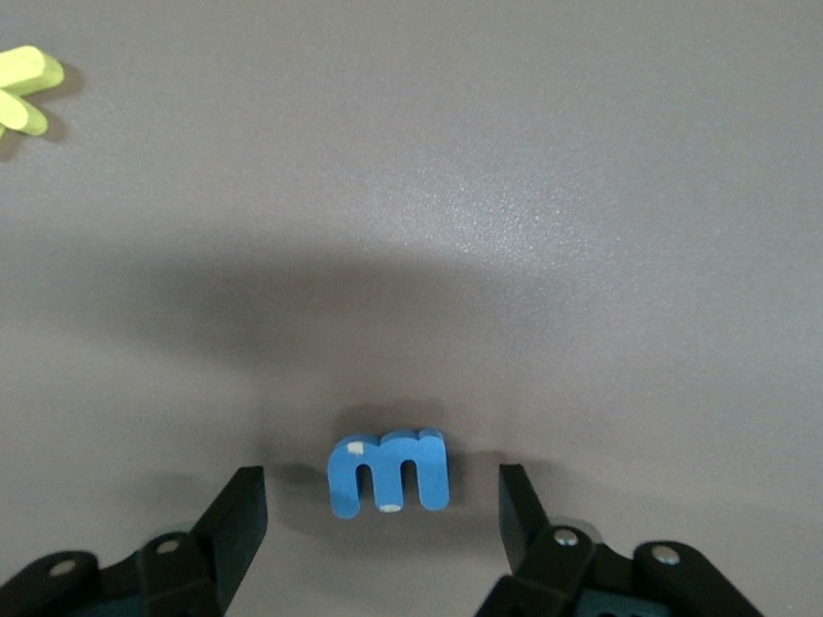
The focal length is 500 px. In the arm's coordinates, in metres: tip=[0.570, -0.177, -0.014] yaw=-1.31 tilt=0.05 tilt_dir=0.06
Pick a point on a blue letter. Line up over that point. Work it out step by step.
Blue letter: pixel (383, 455)
Where the gripper would land: (381, 491)
Offset right in the image ≈ 0.001 m
Offset up in the image ≈ 0.017 m
Image right, in the arm's axes = (cos(yaw), sin(yaw)) = (cos(-1.31), sin(-1.31)) = (0.258, -0.966)
Image up, in the arm's axes = (-sin(yaw), cos(yaw)) = (0.966, 0.258)
Move = offset right * image right + offset up * image up = 0.001 * (0.258, -0.966) + 0.017 * (0.966, 0.258) = (0.017, 0.003) m
New position = tip + move = (0.570, -0.177) + (0.017, 0.003) = (0.587, -0.174) m
Length of the move = sqrt(0.017^2 + 0.003^2) = 0.017 m
Lined up before moving (within 0.02 m)? 0.017 < 0.02, so yes
